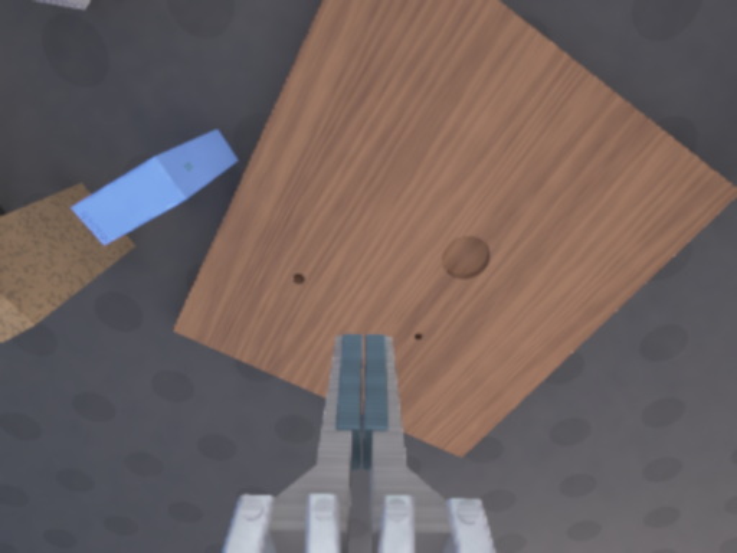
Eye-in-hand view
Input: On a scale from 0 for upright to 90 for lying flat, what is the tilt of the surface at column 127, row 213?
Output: about 90 deg
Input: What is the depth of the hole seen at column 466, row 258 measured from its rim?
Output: about 0.5cm
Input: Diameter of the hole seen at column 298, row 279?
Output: about 0.6cm
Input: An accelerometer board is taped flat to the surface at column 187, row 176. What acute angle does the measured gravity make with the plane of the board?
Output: about 0 deg
